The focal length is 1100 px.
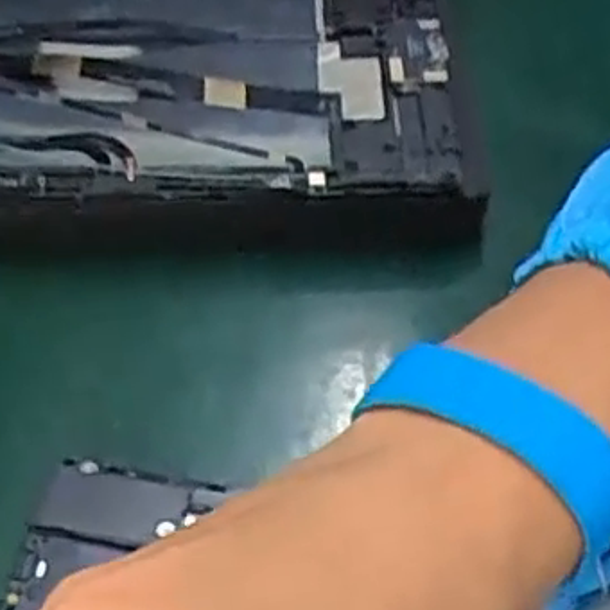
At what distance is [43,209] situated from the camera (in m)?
0.365

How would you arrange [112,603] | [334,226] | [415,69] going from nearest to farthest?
[112,603] < [334,226] < [415,69]

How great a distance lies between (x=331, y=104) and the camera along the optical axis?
15.71 inches

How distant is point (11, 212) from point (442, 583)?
0.216m

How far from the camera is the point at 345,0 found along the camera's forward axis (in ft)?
1.447

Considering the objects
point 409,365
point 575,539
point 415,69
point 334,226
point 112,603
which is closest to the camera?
point 112,603

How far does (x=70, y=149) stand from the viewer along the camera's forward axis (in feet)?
1.249

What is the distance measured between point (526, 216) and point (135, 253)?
5.33 inches

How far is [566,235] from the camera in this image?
0.952 feet

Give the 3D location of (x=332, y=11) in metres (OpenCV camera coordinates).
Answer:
(0.010, -0.112, 0.436)

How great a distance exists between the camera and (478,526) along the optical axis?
0.713ft

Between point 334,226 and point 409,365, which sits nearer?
point 409,365

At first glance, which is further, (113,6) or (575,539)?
(113,6)

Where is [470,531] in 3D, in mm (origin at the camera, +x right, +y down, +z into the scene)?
(33, 45, 216)

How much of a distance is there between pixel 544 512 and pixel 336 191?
17.2cm

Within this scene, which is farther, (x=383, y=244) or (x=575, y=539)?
(x=383, y=244)

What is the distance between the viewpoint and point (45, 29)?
0.424 meters

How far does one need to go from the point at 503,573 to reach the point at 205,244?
0.614 ft

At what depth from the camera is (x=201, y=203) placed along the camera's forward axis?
368 mm

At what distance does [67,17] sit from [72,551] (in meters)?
0.231

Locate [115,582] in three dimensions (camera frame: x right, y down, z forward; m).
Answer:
(-0.035, 0.051, 0.195)

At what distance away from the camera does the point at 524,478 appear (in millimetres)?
226

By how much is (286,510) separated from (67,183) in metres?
0.188
